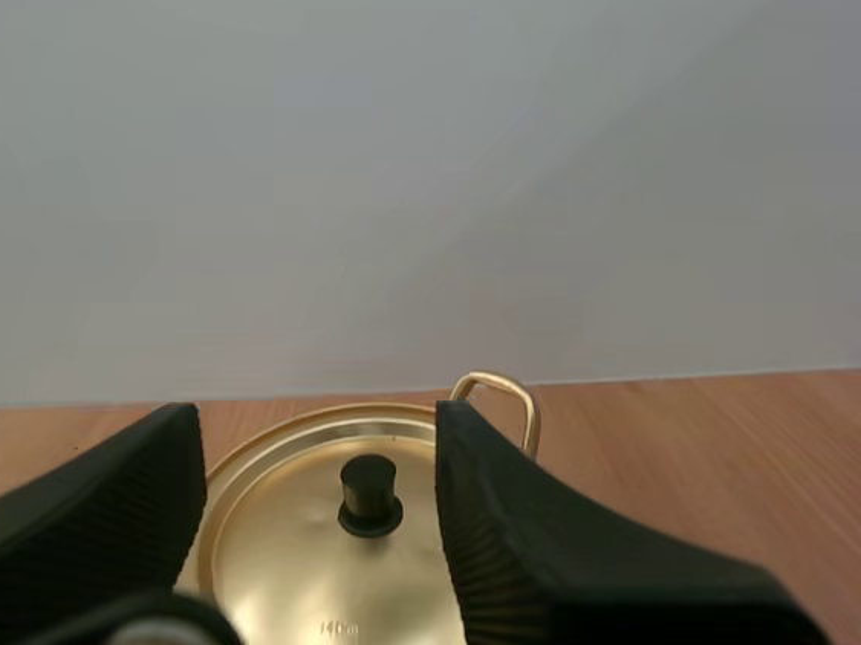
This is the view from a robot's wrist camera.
Looking from the camera, where would a wedge on the pot handle at (485, 378) stop it from drifting sideways into the lid at (318, 549), left or right?
Options: right | left
left
If this shot were printed on clear film and looked at from the front, would the pot handle at (485, 378) appear on the right or left of the lid at (318, 549)?
Options: right | left
right
In pixel coordinates where y counts downward from the top row, which of the pot handle at (485, 378) or the black knob at (369, 514) has the smaller y value?
Options: the pot handle | the black knob
the pot handle
